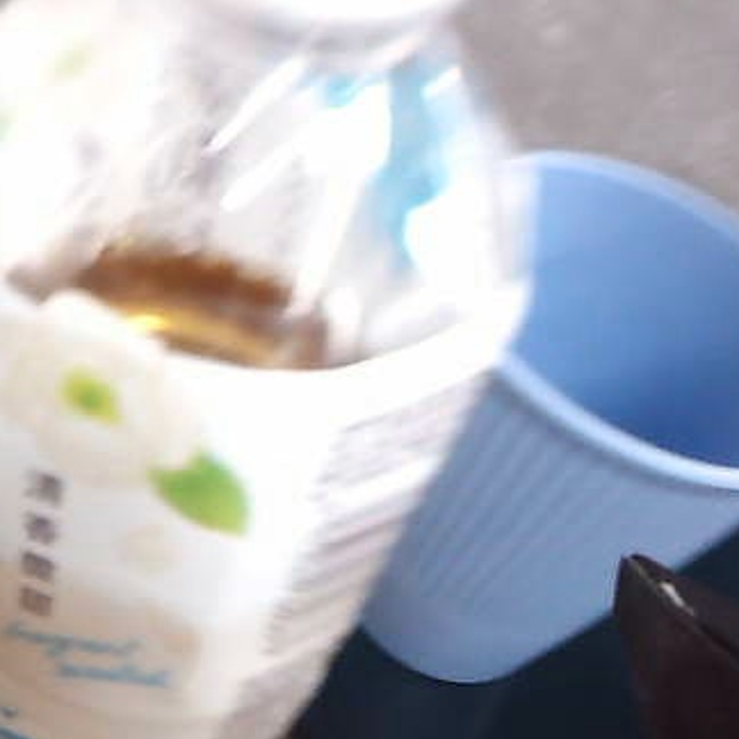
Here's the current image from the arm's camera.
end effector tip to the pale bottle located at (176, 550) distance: 1.9 centimeters
